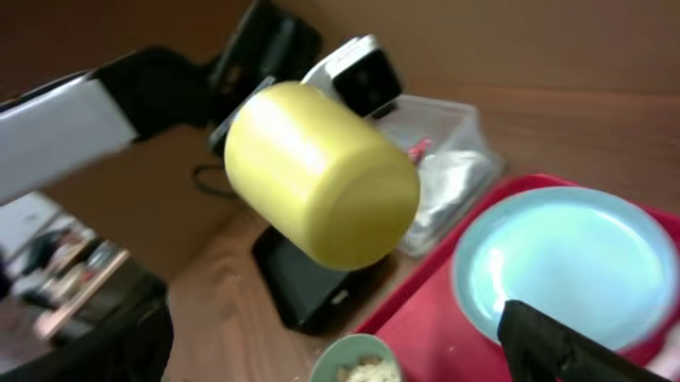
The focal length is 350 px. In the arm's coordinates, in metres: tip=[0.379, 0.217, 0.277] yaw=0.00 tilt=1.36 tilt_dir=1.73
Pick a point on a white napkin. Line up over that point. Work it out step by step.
White napkin: pixel (452, 174)
Where the gripper would land: below the image
Error right in the image ≈ 0.013 m
Error up in the image ≈ 0.321 m
Image right, in the arm's axes = (cos(yaw), sin(yaw)) = (cos(0.00), sin(0.00)) = (1.000, 0.000)
Image up, in the arm's axes = (-sin(yaw), cos(yaw)) = (0.000, 1.000)
Move = error right × image right + error up × image up = 0.013 × (1.000, 0.000) + 0.321 × (0.000, 1.000) = (0.013, 0.321) m
New position = tip + move = (0.379, 0.217) + (0.013, 0.321) = (0.392, 0.538) m
Length of the move = √(0.013² + 0.321²) = 0.321 m
Lined up already (within 0.02 m)? 0.321 ≥ 0.02, so no
